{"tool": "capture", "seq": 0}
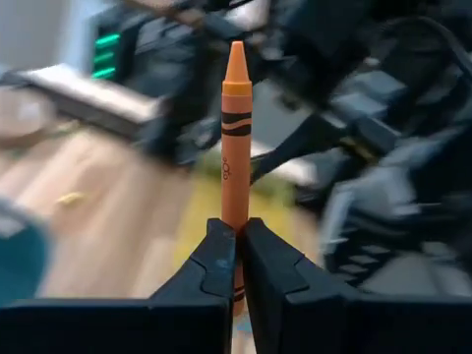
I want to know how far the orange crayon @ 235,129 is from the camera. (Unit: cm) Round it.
Approx. 9 cm.
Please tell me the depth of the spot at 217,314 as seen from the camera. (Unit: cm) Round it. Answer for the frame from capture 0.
Approx. 3 cm.
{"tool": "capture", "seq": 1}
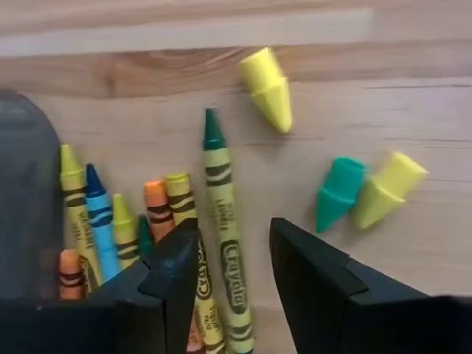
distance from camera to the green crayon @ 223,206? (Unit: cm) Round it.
Approx. 11 cm.
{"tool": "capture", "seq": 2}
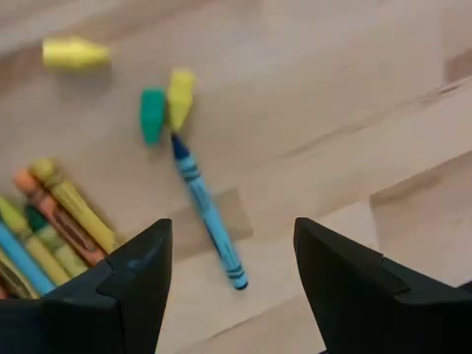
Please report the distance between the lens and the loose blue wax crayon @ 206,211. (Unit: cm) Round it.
Approx. 16 cm.
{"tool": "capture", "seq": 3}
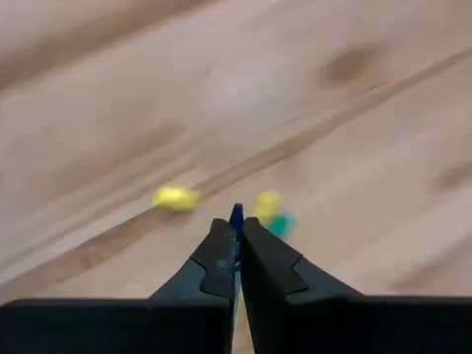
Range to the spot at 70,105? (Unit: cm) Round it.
Approx. 16 cm.
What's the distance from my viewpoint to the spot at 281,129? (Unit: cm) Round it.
Approx. 20 cm.
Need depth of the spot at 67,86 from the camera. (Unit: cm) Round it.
Approx. 16 cm.
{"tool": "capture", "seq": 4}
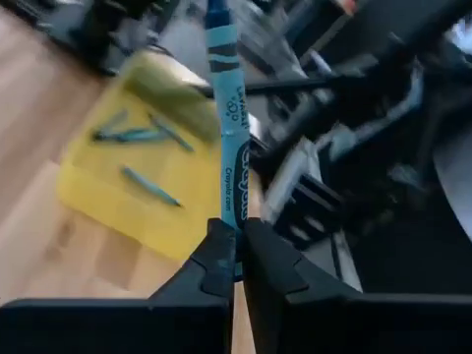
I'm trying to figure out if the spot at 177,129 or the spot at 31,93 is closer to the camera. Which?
The spot at 31,93.
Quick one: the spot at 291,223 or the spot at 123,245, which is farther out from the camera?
The spot at 291,223.
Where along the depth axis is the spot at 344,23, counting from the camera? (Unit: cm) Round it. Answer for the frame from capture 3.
Approx. 20 cm.
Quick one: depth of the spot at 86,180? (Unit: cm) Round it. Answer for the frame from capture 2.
Approx. 14 cm.
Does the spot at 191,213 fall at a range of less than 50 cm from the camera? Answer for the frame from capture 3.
Yes.
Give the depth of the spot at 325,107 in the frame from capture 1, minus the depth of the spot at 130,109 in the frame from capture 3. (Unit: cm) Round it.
-7 cm.
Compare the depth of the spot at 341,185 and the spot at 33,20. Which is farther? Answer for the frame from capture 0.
The spot at 341,185.
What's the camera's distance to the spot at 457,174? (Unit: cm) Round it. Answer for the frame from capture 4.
Approx. 187 cm.
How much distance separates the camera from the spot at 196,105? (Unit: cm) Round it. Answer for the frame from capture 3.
Approx. 18 cm.
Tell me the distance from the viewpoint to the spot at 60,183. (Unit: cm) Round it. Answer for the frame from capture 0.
Approx. 52 cm.
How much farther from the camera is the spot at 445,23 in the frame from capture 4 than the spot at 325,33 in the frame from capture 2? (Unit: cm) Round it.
27 cm.
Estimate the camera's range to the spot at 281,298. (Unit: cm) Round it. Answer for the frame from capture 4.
Approx. 6 cm.
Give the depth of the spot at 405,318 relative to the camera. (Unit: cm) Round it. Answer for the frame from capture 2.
Approx. 6 cm.
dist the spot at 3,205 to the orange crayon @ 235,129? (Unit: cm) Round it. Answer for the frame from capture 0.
Approx. 36 cm.
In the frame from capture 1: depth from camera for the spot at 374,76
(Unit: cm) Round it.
Approx. 10 cm.
